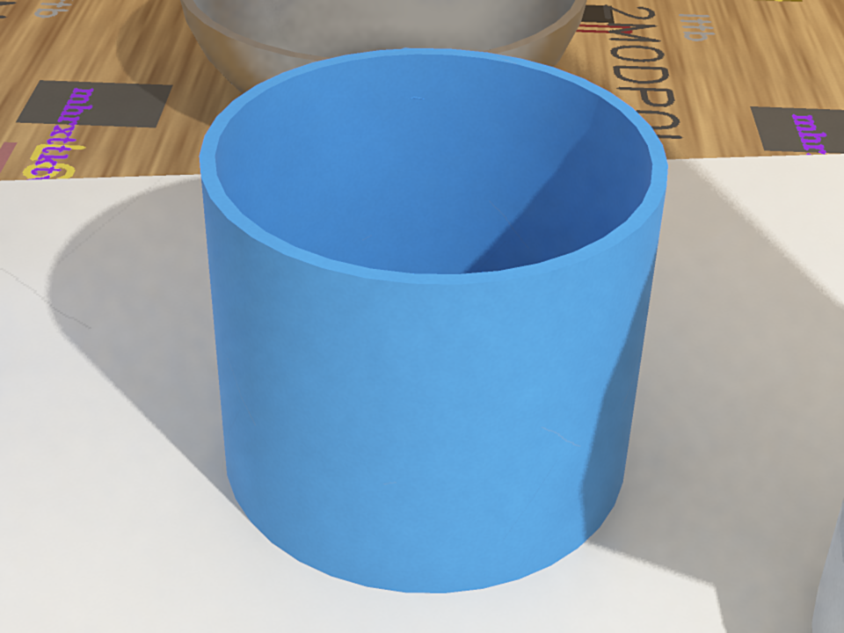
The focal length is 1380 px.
distance from camera to pixel (716, 431): 13 inches
the mug at (424, 370) distance to camera: 10 inches
pixel (413, 519) depth estimate: 10 inches
closer to viewer pixel (599, 376) vs pixel (649, 349): Pixel (599, 376)
